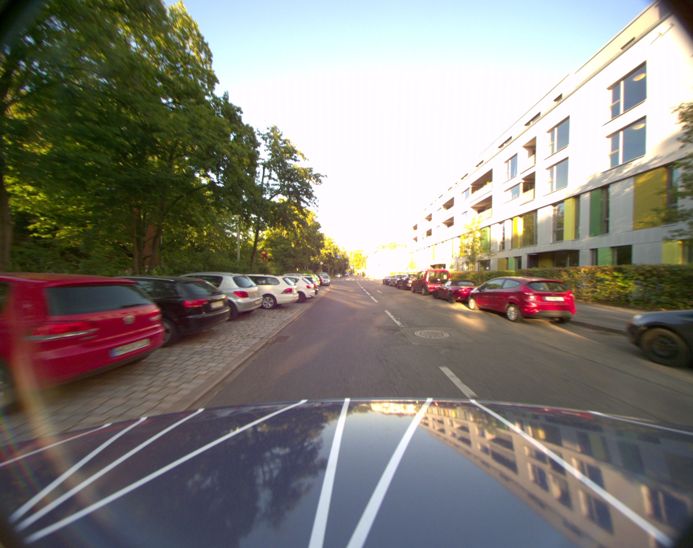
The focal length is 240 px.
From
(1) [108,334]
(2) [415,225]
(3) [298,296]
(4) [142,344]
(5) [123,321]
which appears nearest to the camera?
(1) [108,334]

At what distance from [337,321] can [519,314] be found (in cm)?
566

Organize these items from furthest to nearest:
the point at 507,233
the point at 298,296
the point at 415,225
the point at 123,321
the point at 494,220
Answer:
the point at 415,225 → the point at 494,220 → the point at 507,233 → the point at 298,296 → the point at 123,321

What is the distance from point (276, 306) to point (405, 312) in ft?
17.4

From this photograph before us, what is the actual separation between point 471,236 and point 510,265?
4.51m

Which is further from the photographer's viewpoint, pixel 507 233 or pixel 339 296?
pixel 507 233

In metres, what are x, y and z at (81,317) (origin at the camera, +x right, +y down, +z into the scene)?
(-3.19, 0.49, 2.91)

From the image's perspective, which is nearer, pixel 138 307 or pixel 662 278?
pixel 138 307

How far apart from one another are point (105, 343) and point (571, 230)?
77.5 ft

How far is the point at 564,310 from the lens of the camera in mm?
7025

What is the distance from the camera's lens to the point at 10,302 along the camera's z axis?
105 inches

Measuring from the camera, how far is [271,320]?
880 centimetres

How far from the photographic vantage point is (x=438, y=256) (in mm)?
42317

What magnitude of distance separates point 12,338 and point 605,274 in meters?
17.4

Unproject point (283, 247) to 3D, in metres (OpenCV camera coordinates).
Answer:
(-7.94, -3.60, 29.95)

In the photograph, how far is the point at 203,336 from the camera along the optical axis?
5308mm

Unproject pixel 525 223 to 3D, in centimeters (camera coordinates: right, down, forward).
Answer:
(1819, -549, 2496)

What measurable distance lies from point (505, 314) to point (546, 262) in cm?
1535

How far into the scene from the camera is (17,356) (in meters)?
2.46

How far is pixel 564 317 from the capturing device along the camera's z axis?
6.98 metres

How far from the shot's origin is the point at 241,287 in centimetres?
802

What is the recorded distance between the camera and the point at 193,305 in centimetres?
509
